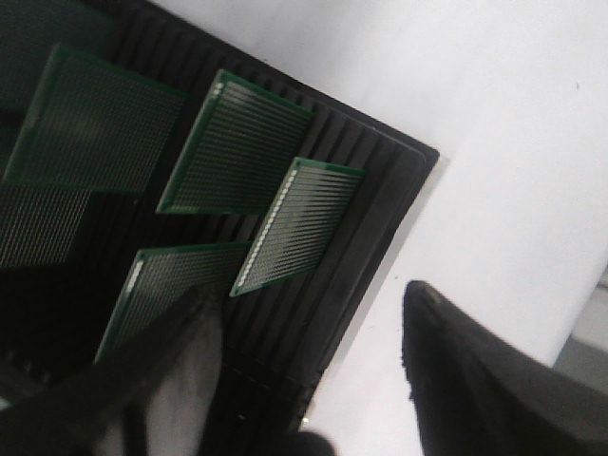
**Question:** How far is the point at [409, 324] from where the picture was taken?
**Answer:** 4.5 inches

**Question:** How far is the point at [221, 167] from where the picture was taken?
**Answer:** 7.9 inches

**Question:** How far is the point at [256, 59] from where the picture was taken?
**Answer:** 10.6 inches

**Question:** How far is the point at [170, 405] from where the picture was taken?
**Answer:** 3.5 inches

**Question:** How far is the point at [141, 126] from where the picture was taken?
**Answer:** 9.2 inches

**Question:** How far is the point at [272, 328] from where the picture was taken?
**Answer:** 10.0 inches

